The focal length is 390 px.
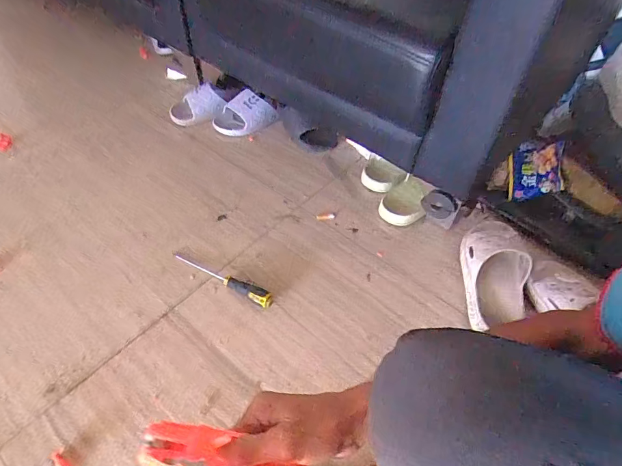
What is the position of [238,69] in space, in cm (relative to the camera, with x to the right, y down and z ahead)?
(-17.3, -39.2, 92.5)

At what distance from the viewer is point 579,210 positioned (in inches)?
29.73

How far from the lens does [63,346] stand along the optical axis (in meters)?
0.59

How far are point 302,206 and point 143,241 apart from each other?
0.31 m

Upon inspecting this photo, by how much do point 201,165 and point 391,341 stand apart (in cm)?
55.6

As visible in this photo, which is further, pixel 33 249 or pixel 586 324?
pixel 33 249

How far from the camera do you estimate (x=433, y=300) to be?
0.67 m

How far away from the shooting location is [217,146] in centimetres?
91.5

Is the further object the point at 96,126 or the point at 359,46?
the point at 96,126

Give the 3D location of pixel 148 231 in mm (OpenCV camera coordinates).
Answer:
(-307, -2, 731)

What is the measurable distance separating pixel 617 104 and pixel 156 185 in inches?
37.19

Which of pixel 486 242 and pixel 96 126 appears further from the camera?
pixel 96 126

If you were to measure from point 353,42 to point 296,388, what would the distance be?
0.55 meters

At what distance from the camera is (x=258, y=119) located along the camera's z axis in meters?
0.94

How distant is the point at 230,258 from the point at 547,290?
53.7 cm

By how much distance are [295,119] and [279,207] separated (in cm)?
26.3

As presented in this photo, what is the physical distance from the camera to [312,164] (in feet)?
2.88

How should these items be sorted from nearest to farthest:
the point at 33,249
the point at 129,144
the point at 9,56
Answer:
the point at 33,249 < the point at 129,144 < the point at 9,56

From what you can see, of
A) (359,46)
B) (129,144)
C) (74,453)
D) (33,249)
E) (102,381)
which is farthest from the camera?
(129,144)

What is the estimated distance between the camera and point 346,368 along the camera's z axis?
584 millimetres

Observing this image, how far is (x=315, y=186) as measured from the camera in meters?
0.82

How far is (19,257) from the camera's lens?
689mm

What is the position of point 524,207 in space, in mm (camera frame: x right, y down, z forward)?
(430, -52, 779)
